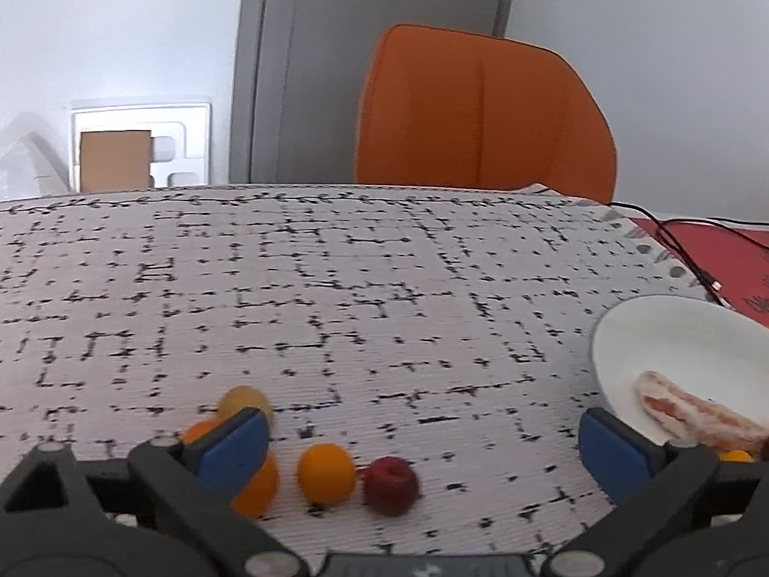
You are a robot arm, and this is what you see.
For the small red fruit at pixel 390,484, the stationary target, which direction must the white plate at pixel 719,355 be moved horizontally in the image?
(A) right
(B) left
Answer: (B)
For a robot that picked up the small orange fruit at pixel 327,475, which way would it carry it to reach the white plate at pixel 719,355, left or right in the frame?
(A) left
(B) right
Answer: (B)
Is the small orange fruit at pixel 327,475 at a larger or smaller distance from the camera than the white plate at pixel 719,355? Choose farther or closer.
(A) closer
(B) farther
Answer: (A)
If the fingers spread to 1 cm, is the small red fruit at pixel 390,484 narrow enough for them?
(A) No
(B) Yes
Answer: (A)
